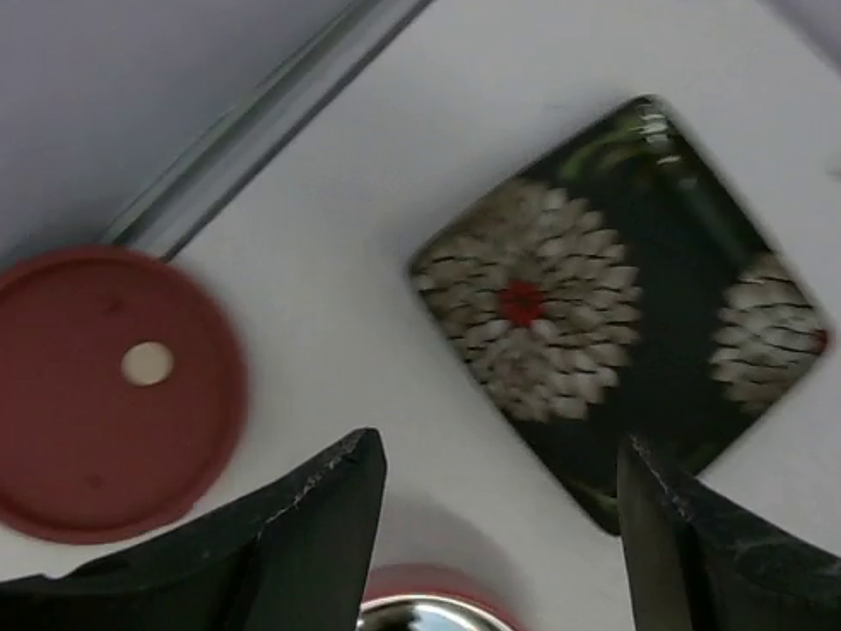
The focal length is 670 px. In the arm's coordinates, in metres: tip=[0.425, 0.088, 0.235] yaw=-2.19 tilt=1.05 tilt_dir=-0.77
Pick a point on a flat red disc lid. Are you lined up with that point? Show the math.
Flat red disc lid: pixel (108, 392)
Spot straight below the gripper: (411, 462)
Gap right in the image ≈ -0.150 m
Gap up in the image ≈ 0.033 m
Image right, in the arm's axes = (cos(yaw), sin(yaw)) = (cos(-2.19), sin(-2.19)) = (-0.580, -0.814)
Image up, in the arm's axes = (-sin(yaw), cos(yaw)) = (0.814, -0.580)
Move = gap right × image right + gap up × image up = -0.150 × (-0.580, -0.814) + 0.033 × (0.814, -0.580) = (0.114, 0.103) m
New position = tip + move = (0.425, 0.088) + (0.114, 0.103) = (0.539, 0.191) m
Distance to move = √(0.114² + 0.103²) = 0.154 m
Lined up (within 0.02 m)? 0.154 ≥ 0.02, so no
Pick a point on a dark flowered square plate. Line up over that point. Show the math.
Dark flowered square plate: pixel (621, 300)
Spot straight below the gripper: (411, 462)
Gap right in the image ≈ 0.117 m
Gap up in the image ≈ 0.094 m
Image right, in the arm's axes = (cos(yaw), sin(yaw)) = (cos(-2.19), sin(-2.19)) = (-0.580, -0.814)
Image up, in the arm's axes = (-sin(yaw), cos(yaw)) = (0.814, -0.580)
Move = gap right × image right + gap up × image up = 0.117 × (-0.580, -0.814) + 0.094 × (0.814, -0.580) = (0.009, -0.150) m
New position = tip + move = (0.425, 0.088) + (0.009, -0.150) = (0.434, -0.062) m
Distance to move = √(0.009² + (-0.150)²) = 0.150 m
Lined up before the move (within 0.02 m)? 0.150 ≥ 0.02, so no
